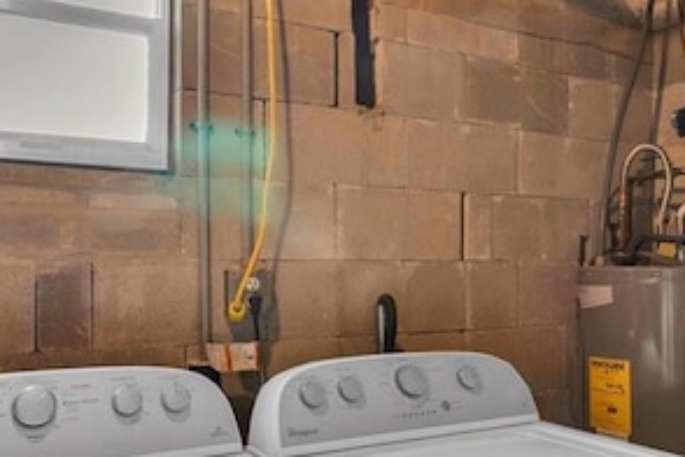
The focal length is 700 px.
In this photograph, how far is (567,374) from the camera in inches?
80.2

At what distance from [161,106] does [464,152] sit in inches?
32.2

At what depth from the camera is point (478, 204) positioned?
1933 millimetres

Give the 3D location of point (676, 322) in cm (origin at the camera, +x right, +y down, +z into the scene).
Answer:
(84, 24, 173)

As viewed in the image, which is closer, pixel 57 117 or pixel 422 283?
pixel 57 117

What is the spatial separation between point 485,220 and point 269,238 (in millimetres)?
646

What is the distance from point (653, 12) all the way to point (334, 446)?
1753mm

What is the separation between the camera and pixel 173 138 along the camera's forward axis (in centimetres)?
156

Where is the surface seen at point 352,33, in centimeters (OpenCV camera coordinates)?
(3, -49, 179)

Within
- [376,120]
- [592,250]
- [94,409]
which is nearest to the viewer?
[94,409]

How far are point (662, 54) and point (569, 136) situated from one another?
0.45m

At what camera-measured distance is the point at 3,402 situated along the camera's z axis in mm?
1153

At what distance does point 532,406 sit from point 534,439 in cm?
19

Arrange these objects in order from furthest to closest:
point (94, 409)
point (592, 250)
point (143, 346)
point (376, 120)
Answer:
1. point (592, 250)
2. point (376, 120)
3. point (143, 346)
4. point (94, 409)

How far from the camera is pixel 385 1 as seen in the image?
1.84 m

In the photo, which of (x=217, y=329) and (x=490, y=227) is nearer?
(x=217, y=329)

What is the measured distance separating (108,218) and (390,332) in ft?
2.30

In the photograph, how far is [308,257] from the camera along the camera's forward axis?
5.52ft

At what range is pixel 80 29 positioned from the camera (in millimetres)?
1550

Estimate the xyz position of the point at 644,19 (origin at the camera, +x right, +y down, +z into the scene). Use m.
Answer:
(0.96, -0.66, 2.26)

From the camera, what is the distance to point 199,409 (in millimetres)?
1298

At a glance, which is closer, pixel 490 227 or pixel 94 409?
pixel 94 409

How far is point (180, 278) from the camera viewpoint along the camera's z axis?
154 cm
